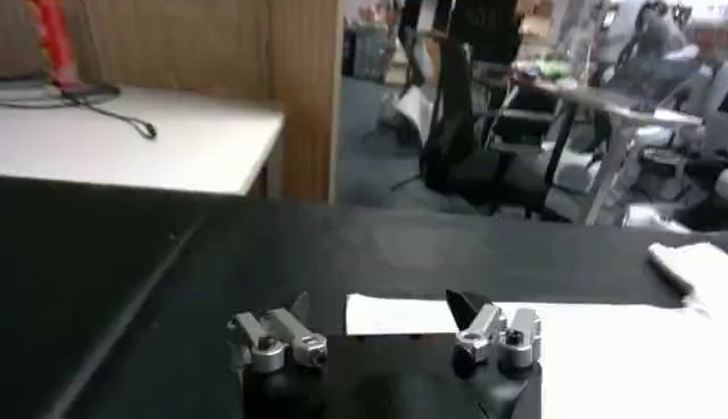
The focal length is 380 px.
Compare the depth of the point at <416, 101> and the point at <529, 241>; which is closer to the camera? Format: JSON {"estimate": "point at <529, 241>"}
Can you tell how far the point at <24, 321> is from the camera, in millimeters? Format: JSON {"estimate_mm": 307}
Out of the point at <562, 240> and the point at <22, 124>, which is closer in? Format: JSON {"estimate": "point at <562, 240>"}
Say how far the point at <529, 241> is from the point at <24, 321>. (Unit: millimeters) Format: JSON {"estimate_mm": 538}
